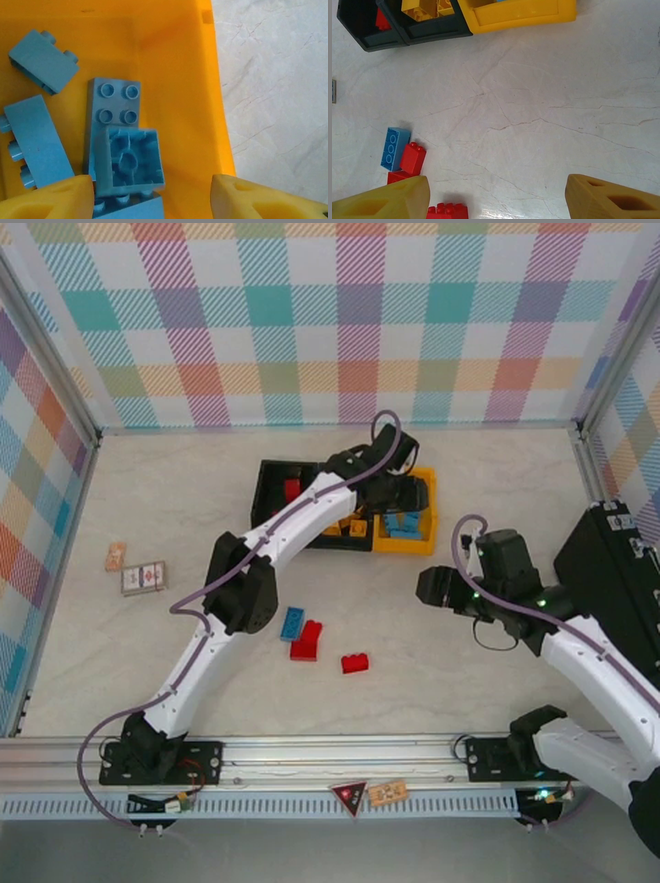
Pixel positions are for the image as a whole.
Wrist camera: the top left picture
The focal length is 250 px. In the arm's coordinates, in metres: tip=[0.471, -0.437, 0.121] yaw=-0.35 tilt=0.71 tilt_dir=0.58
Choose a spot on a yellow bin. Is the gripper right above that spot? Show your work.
Yellow bin: at (211, 85)
Spot straight below the gripper: (109, 165)
Error right in the picture: about 0.039 m
Error up in the picture: about 0.042 m
Picture right, in the arm's axes = (cos(yaw), sin(yaw)) = (cos(-0.35), sin(-0.35)) = (0.939, -0.343)
Picture up, in the arm's axes = (-sin(yaw), cos(yaw)) = (0.343, 0.939)
Move = error right * picture right + error up * picture up = 0.039 * (0.939, -0.343) + 0.042 * (0.343, 0.939) = (0.051, 0.026) m
Target = tip + move = (0.471, -0.437) + (0.051, 0.026) = (0.522, -0.411) m
Distance to move = sqrt(0.051^2 + 0.026^2) = 0.057 m
Lined up (within 0.02 m)? 0.057 >= 0.02, so no
